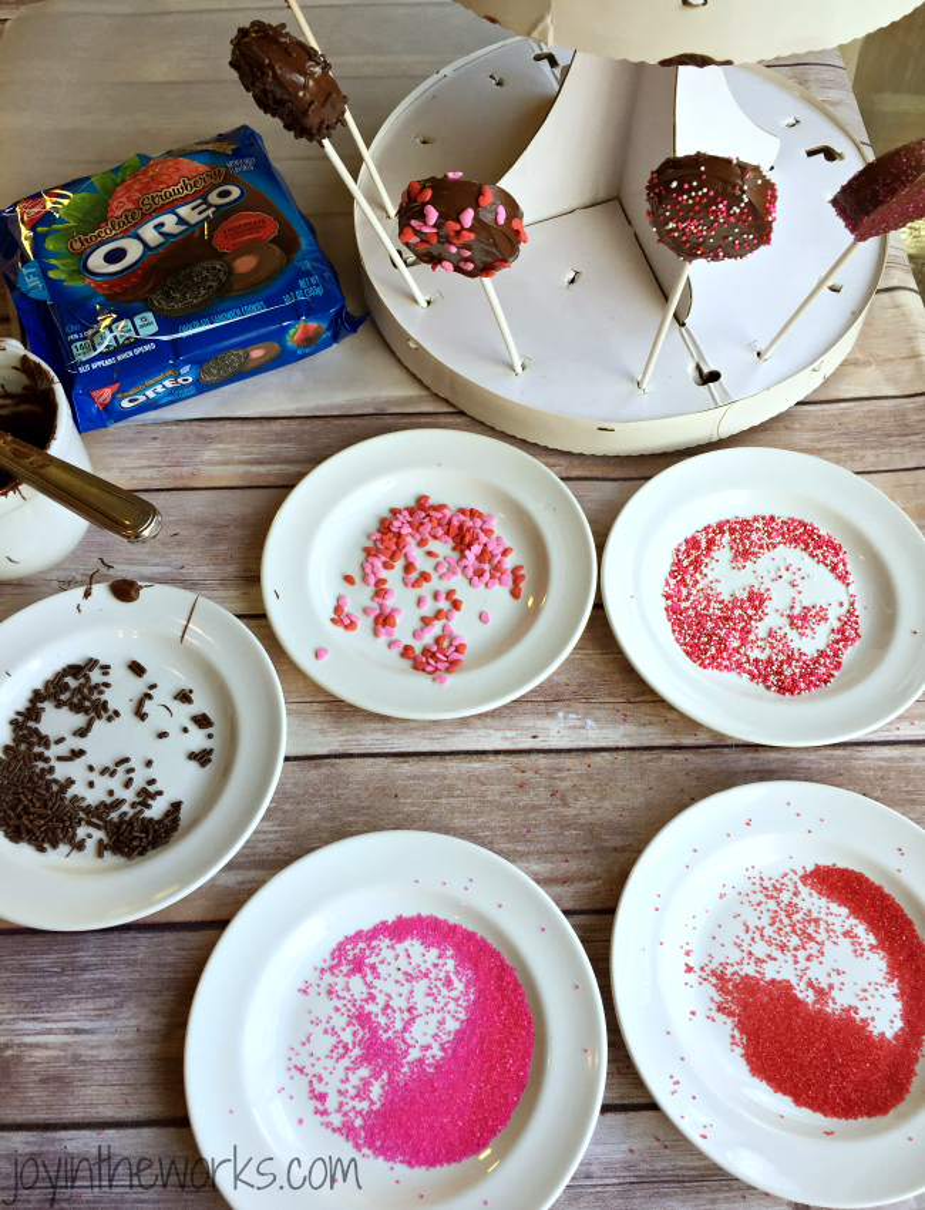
Give me the direct distance from the plate with red sprinkles at (429, 574) to the white lollipop stick at (373, 221).
around 16.2 centimeters
Which one is farther, camera-wise: the oreo pop with red sprinkles at (461, 225) or the plate with red sprinkles at (429, 574)?
the plate with red sprinkles
how far is it the oreo pop with red sprinkles at (461, 225) to the chocolate covered oreo pop at (707, 219)
around 9.6 centimeters
How far from pixel (219, 87) is pixel (699, 990)?
around 56.9 centimeters
